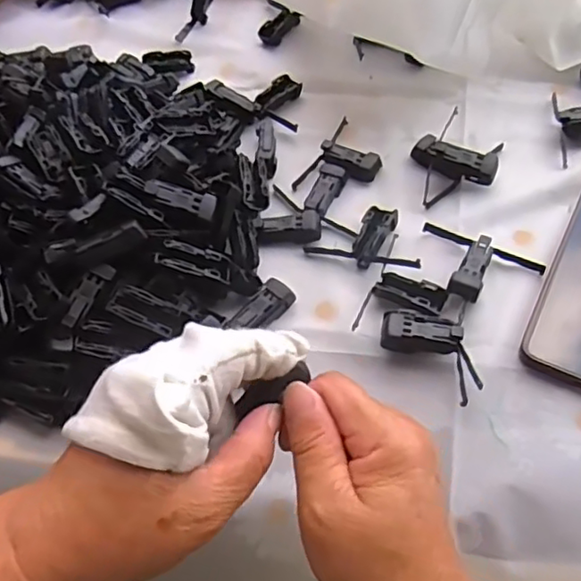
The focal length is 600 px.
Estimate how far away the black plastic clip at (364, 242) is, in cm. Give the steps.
Edge pixels: (303, 247), (420, 267)
True size ~ 8.4 cm
Apparent size = sqrt((420 - 303)**2 + (267 - 247)**2) = 119 px
Distance from the camera = focal length * true size / apparent size = 600 * 8.4 / 119 = 42.4 cm
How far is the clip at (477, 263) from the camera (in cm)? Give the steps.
Edge pixels: (427, 222), (539, 274)
True size ~ 8.2 cm
Apparent size = sqrt((539 - 427)**2 + (274 - 222)**2) = 123 px
Distance from the camera = focal length * true size / apparent size = 600 * 8.2 / 123 = 40.0 cm
